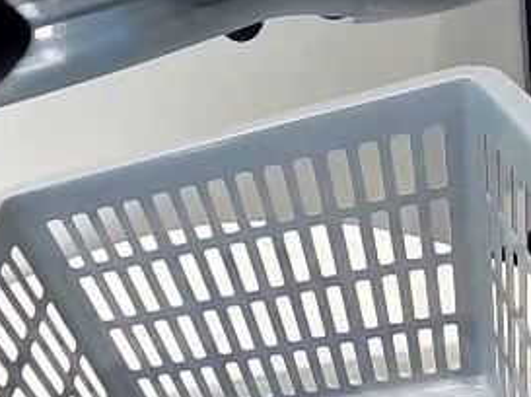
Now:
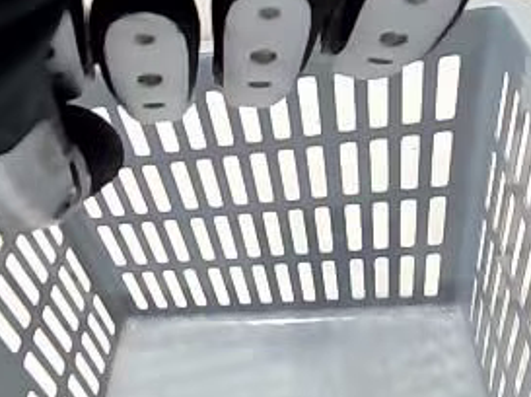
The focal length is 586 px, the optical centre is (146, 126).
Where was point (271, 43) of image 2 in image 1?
moved
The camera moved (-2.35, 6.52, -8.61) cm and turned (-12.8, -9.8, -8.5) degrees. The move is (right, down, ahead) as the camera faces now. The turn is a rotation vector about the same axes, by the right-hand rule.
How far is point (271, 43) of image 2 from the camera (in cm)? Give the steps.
Same point in image 1: it moved, so can't triangulate
Estimated depth ~ 8.8 cm
